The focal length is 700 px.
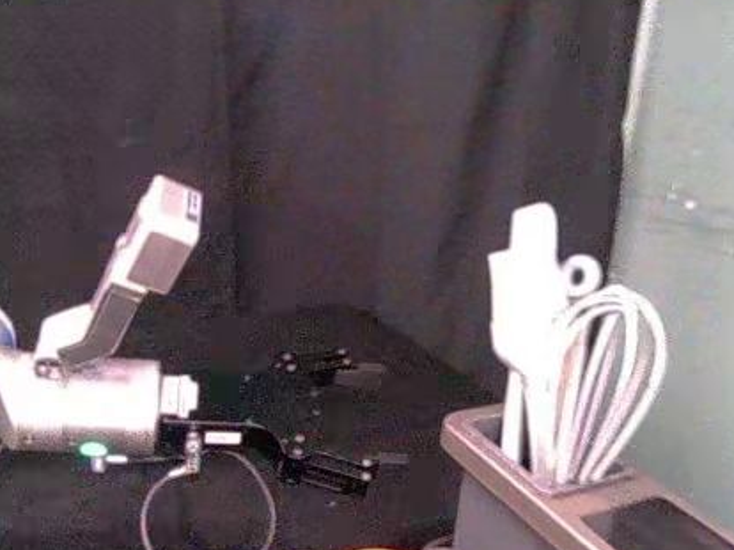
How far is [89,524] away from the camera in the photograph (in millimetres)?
466

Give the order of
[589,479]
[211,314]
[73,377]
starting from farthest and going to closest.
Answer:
[211,314], [73,377], [589,479]

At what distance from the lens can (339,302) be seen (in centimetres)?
94.0

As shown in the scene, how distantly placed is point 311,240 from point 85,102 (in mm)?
310

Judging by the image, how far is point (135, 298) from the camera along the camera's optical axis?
1.105 ft

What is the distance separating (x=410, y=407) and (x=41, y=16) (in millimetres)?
532

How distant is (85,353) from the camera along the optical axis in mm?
359

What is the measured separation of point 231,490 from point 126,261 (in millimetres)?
262

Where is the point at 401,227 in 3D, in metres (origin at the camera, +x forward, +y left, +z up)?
(0.922, -0.044, 0.060)

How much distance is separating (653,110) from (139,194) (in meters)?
0.62

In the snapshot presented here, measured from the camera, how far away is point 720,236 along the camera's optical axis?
2.710 feet

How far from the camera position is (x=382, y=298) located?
0.96m

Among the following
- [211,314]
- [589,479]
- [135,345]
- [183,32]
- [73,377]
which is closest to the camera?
[589,479]

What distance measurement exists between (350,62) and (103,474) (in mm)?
534

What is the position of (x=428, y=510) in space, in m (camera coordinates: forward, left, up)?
(0.533, -0.047, -0.182)

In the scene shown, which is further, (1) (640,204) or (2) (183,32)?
(1) (640,204)

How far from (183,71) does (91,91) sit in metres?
0.10

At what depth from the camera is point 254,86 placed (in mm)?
793

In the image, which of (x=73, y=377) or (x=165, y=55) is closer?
(x=73, y=377)

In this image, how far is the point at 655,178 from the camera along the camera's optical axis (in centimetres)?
89.2

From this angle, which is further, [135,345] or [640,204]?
[640,204]

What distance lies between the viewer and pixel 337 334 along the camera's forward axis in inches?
33.74

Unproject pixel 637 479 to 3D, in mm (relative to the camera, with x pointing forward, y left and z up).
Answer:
(296, -114, -87)
